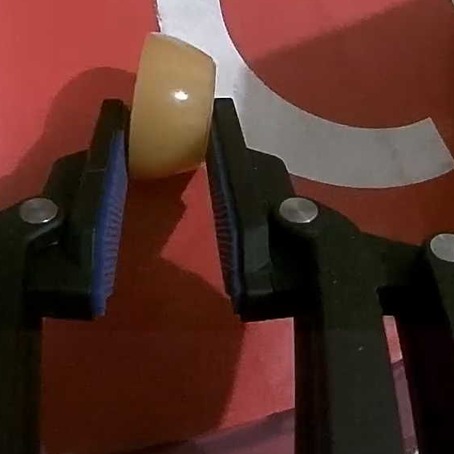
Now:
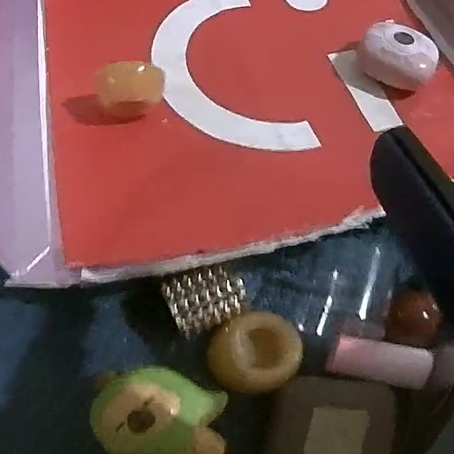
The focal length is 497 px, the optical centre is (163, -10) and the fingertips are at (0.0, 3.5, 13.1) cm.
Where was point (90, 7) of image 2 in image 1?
out of view
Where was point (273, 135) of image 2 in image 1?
[383, 157]
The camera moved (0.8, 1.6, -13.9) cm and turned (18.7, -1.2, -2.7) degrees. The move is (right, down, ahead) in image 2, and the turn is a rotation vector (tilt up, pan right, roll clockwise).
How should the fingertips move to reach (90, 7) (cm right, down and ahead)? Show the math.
Match in image 1: out of view, so can't triangulate
Depth by eye ≈ 32.3 cm
Right of the camera = (x − centre x) × depth / focal length = (90 − 163) × 32.3 / 497 = -4.7 cm
Down from the camera = (y − centre y) × depth / focal length = (7 − (-10)) × 32.3 / 497 = 1.1 cm
From the fingertips = (right, down, depth) − fingertips = (-4.7, 1.1, 32.3) − (0.0, 3.5, 13.1) = (-4.7, -2.4, 19.2) cm
Is that point where the fingertips would close? no
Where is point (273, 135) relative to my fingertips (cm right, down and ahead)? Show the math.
Match in image 1: (383, 157)
Lens distortion: large, but it has little effect on this depth
Without the rotation = (383, 157) rotated by (-18.7, 1.2, 2.7) degrees = (426, 385)
Disparity in y = 385 − 135 = 250 px
Pixels from centre = 385 − (-10) = 395 px
Depth = (focal length × move down − pixels from centre × move ahead) / disparity = (497 × 1.6 − 395 × (-13.9)) / 250 = (795.2 − (-5490.5)) / 250 = 6285.7 / 250 = 25.1 cm
Right of the camera ≈ 5.8 cm
Down from the camera ≈ 7.7 cm
From the fingertips = (right, down, depth) − fingertips = (5.8, 7.7, 25.1) − (0.0, 3.5, 13.1) = (5.8, 4.2, 12.0) cm
Is that point where the fingertips would close? no
